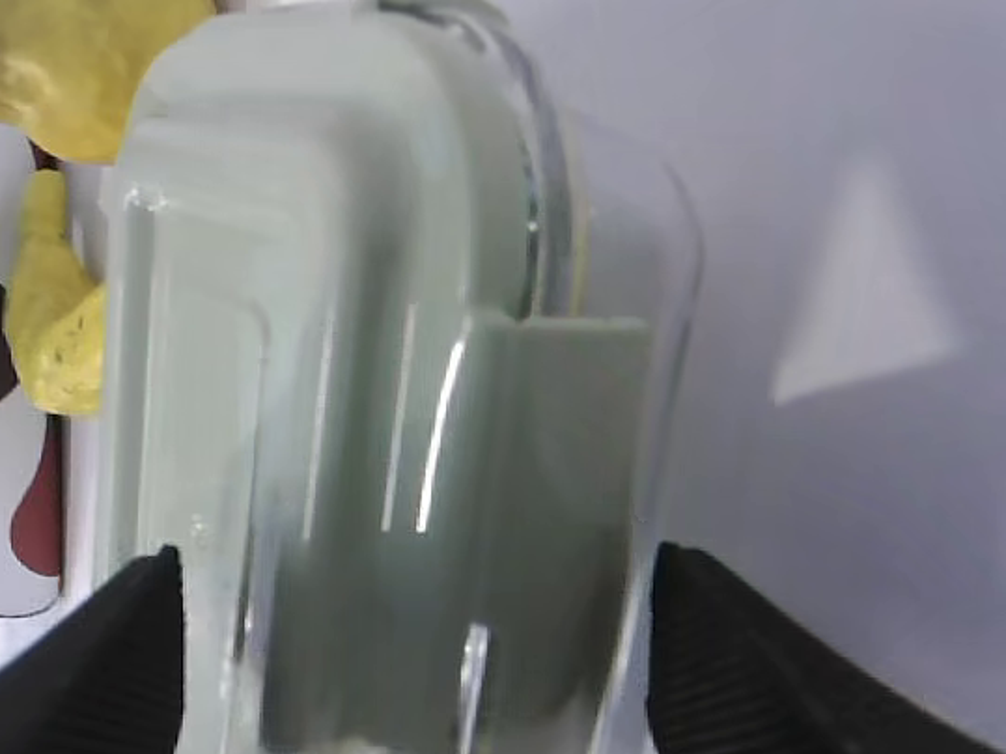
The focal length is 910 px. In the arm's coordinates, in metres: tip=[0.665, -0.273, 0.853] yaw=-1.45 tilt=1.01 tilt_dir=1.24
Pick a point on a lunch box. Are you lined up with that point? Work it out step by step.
Lunch box: pixel (381, 469)
Going straight down, the gripper lands at: (411, 606)
Error right in the picture: about 0.012 m (measured parallel to the ground, though from here the point appears left of the landing spot)
Error up in the picture: about 0.020 m
Picture right, in the arm's axes = (cos(yaw), sin(yaw)) = (cos(-1.45), sin(-1.45)) = (0.121, -0.993)
Picture up, in the arm's axes = (-sin(yaw), cos(yaw)) = (0.993, 0.121)
Move = error right * picture right + error up * picture up = 0.012 * (0.121, -0.993) + 0.020 * (0.993, 0.121) = (0.021, -0.009) m
Target = tip + move = (0.665, -0.273) + (0.021, -0.009) = (0.686, -0.282) m
Distance to move = sqrt(0.021^2 + (-0.009)^2) = 0.023 m
Lined up (within 0.02 m)? 0.023 >= 0.02, so no
